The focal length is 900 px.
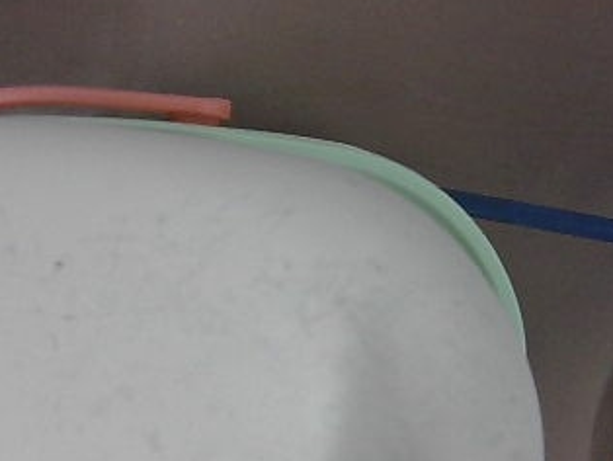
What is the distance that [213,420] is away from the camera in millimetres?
195

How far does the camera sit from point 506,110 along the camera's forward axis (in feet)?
1.252

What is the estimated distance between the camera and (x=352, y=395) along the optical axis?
7.32 inches

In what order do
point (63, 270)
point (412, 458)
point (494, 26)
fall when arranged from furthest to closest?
point (494, 26), point (63, 270), point (412, 458)

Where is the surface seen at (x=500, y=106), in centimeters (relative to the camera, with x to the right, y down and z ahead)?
(8.3, -5.3, 38.1)

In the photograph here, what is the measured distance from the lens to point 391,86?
38.2cm

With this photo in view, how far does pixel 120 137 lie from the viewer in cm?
21.9

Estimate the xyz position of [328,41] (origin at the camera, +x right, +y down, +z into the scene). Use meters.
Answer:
(0.010, -0.079, 0.381)

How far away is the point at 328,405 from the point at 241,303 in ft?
0.094

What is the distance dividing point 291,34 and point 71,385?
21.6 centimetres

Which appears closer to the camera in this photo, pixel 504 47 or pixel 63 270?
pixel 63 270

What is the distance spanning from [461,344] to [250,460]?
5.1cm

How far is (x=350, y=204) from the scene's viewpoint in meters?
0.197

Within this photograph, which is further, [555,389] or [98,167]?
[555,389]

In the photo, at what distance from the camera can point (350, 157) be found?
0.223 m

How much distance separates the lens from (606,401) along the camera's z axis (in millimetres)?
396

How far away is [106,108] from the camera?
0.247 m

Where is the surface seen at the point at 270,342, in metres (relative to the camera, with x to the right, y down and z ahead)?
(-0.008, 0.024, 0.191)

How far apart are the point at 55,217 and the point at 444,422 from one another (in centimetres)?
9.9

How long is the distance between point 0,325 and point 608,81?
27.2 cm

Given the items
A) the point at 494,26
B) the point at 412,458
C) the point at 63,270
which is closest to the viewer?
the point at 412,458

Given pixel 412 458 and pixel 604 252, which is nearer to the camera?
pixel 412 458

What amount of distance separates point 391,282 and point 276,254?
0.083 ft
